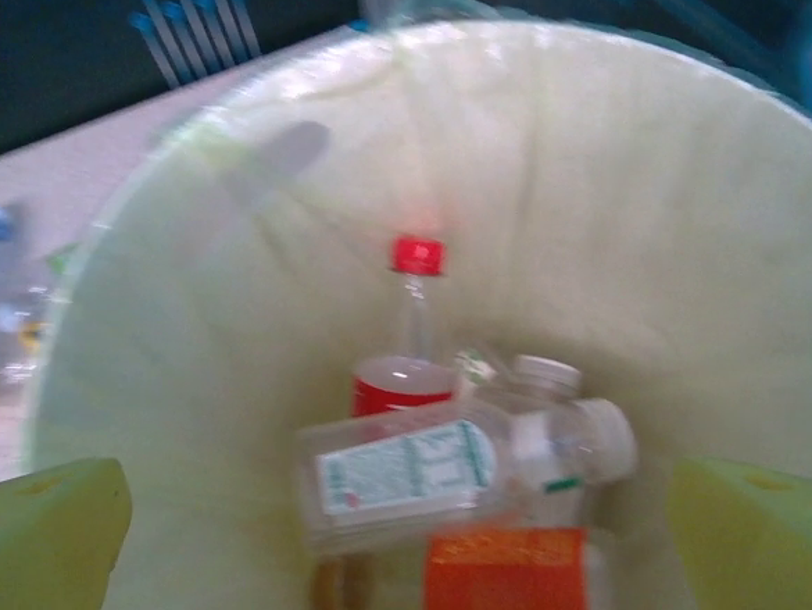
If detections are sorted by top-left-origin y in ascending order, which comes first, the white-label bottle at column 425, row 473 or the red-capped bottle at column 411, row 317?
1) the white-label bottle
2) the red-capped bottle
2
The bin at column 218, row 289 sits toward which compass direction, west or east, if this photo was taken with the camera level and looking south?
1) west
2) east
2
